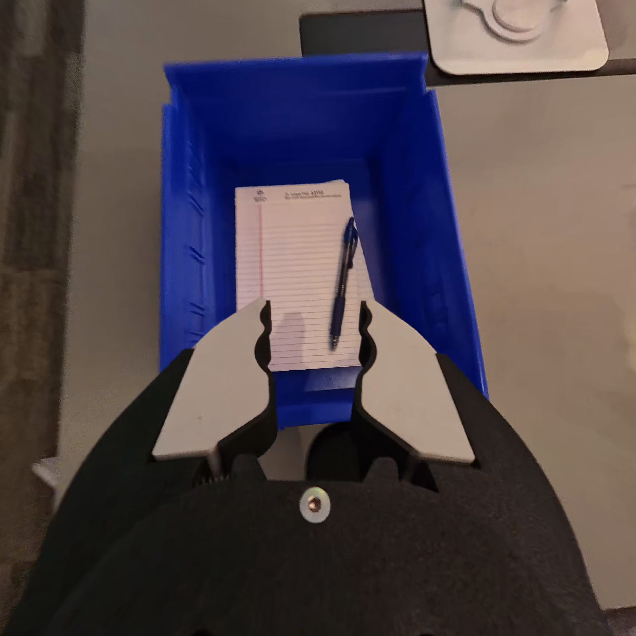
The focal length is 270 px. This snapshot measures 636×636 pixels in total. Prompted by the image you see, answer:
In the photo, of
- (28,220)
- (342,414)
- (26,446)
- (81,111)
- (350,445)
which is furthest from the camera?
(28,220)

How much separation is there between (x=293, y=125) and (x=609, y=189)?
37.4 centimetres

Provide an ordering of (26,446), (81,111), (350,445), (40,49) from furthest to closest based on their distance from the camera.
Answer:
(40,49)
(26,446)
(81,111)
(350,445)

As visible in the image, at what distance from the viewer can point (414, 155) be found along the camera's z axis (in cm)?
24.0

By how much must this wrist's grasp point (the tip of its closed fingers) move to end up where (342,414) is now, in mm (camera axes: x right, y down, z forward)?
(21, 88, 79)

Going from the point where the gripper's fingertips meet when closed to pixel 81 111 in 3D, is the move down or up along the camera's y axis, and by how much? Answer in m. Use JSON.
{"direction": "up", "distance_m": 0.238}

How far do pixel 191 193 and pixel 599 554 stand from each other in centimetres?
50.4

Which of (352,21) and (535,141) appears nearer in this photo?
(535,141)

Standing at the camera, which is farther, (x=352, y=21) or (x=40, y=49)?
(x=40, y=49)

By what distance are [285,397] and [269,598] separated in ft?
0.767

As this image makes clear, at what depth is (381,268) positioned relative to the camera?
0.293 m

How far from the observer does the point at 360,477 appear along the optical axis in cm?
24.5

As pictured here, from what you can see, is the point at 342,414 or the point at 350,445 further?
the point at 350,445

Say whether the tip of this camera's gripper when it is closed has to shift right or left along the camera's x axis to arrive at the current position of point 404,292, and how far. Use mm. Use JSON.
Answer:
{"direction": "right", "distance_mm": 90}

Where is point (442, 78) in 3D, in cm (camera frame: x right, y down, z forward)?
(15.7, -30.1, 33.5)

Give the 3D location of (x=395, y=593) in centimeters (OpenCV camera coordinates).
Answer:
(1.2, 4.1, 4.0)

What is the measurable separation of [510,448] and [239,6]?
1.768 feet

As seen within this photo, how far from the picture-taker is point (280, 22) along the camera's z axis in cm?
34.3

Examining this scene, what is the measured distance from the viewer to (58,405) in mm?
952

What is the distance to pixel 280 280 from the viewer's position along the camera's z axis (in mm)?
283

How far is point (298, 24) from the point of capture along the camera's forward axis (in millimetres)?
343

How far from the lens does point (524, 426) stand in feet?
0.897

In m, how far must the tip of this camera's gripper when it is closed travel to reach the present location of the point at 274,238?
0.171

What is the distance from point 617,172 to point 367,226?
1.020 ft

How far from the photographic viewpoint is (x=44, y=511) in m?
0.901

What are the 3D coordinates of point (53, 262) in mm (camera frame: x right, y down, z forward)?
(-1022, -216, 1033)

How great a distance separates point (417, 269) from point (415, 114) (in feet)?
0.437
